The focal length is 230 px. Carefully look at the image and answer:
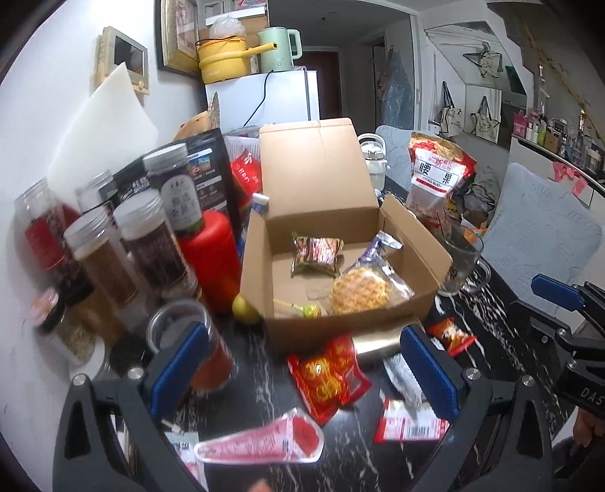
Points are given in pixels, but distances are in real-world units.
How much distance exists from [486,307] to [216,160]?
56.9cm

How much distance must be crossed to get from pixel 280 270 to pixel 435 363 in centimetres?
39.1

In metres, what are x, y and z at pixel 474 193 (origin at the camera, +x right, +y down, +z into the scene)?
(1.575, -0.568, 1.625)

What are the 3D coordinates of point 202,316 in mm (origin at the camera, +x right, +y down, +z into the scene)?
(-112, 68, 240)

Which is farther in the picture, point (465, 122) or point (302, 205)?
point (465, 122)

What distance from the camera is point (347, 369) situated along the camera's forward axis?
0.250m

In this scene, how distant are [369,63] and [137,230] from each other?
350.3 centimetres

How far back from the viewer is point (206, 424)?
0.740ft

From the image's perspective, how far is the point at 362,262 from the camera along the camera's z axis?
387 mm

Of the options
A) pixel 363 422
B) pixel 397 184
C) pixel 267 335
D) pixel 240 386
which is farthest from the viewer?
pixel 397 184

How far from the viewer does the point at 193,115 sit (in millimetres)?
844

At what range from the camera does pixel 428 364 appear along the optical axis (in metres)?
0.076

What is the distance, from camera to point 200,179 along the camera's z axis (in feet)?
1.191

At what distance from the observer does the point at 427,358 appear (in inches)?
3.08

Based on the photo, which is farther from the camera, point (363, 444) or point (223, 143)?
point (223, 143)

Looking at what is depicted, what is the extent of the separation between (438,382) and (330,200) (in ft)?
1.372

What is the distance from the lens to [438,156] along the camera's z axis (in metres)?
0.414

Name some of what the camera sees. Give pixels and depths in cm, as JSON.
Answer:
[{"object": "red crinkled packet", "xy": [327, 376], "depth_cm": 25.1}, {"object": "open cardboard box", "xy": [412, 257], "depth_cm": 35.0}, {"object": "lollipop", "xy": [302, 308], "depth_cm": 35.2}, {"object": "purple-and-silver wrapper", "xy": [378, 246], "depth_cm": 38.8}, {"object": "green-and-red foil packet", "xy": [315, 255], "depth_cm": 42.2}, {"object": "pink-and-white tube-shaped packet", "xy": [264, 442], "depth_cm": 20.3}]
